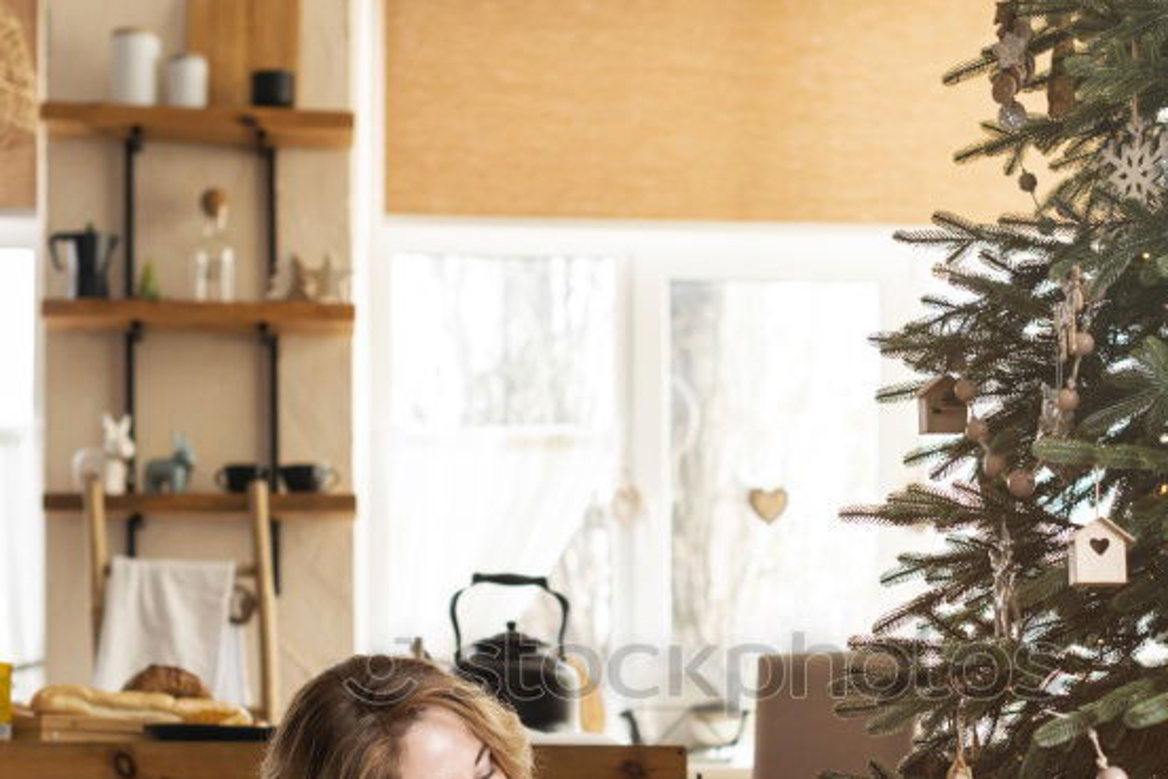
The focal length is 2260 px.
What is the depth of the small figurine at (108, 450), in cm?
478.1
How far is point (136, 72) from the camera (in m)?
4.727
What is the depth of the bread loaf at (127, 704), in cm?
319.5
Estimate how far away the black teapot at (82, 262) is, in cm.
473.0
